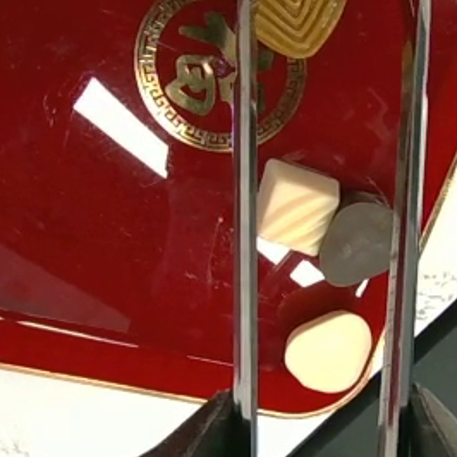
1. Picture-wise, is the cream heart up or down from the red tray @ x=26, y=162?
down
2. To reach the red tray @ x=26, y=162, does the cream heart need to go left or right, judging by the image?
left
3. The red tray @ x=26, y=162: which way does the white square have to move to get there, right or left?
left
